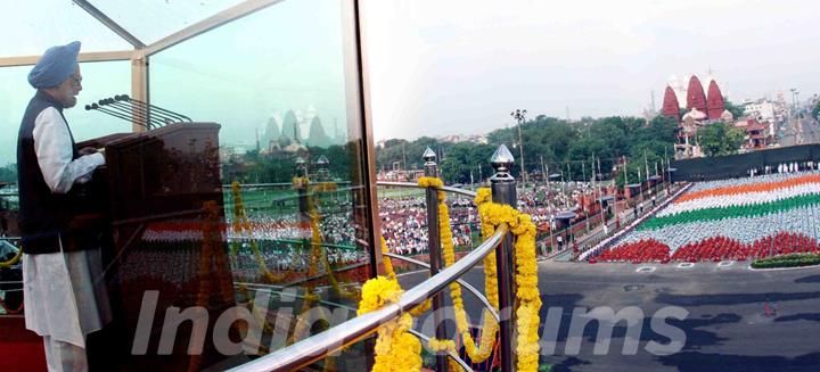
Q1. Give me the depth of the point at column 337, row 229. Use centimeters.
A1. I'd say 511 cm.

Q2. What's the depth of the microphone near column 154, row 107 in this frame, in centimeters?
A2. 409 cm or so.

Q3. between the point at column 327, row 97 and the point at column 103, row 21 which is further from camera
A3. The point at column 327, row 97.

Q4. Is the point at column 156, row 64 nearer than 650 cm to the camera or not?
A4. yes

